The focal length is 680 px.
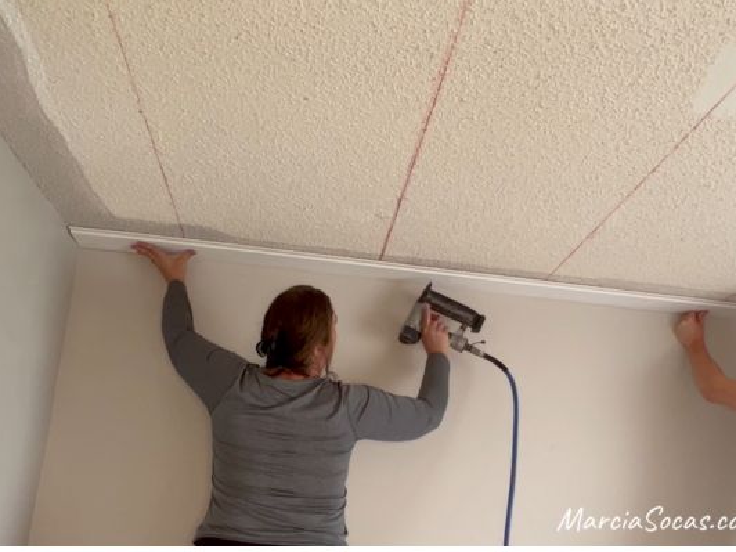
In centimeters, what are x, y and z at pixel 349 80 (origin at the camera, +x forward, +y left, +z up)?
(109, 3, 31)

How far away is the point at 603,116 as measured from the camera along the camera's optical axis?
1.14 meters

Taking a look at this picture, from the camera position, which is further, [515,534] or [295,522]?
[515,534]

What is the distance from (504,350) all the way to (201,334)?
0.87 metres

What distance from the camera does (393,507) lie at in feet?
6.08

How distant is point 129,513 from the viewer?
1742 mm

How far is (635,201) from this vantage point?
4.71 ft

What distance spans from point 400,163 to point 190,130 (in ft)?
1.35

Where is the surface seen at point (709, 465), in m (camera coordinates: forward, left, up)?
(2.03, -1.02, -0.56)

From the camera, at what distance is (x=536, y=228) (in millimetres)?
1622

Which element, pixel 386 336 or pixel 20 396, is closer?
pixel 20 396

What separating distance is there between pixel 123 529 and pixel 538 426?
1.16 metres

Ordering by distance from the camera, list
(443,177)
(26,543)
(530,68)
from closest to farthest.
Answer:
(530,68) < (443,177) < (26,543)

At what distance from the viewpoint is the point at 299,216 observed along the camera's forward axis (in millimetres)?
1653

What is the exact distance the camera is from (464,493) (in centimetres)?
190

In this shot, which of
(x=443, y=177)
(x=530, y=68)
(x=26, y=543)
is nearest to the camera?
(x=530, y=68)

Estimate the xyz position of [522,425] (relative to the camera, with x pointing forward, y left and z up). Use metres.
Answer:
(1.96, -0.44, -0.43)

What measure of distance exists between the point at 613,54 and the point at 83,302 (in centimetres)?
149

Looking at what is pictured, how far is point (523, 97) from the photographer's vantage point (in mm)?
1099

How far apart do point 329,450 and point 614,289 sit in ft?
3.31

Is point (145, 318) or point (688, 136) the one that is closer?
point (688, 136)

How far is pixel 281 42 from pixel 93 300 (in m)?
1.14

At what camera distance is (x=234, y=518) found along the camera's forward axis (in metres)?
1.49
